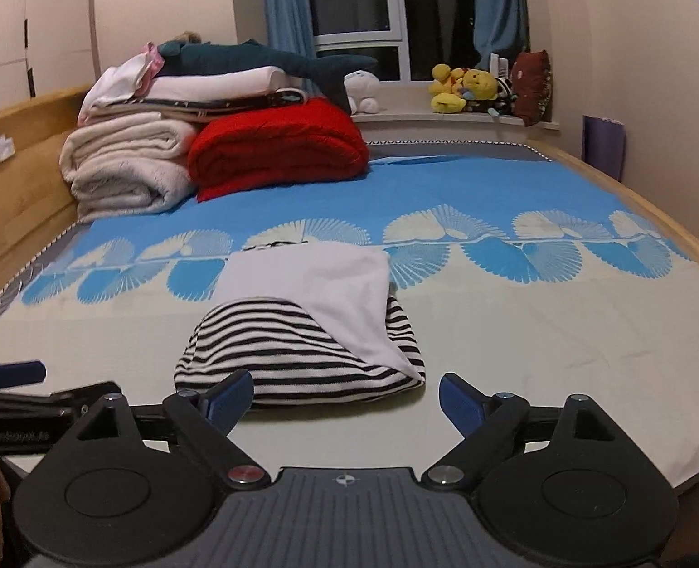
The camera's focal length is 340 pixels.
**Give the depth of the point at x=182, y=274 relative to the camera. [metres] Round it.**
0.65 m from the camera.

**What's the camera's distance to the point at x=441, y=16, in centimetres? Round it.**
Its depth is about 162 cm.

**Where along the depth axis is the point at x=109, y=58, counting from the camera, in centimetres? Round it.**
About 114 cm from the camera.

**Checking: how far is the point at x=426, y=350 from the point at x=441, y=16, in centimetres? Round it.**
Around 223 cm.

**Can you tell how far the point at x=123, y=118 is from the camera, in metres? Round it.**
Roughly 0.92 m.

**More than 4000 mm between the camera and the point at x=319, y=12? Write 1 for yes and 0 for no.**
0

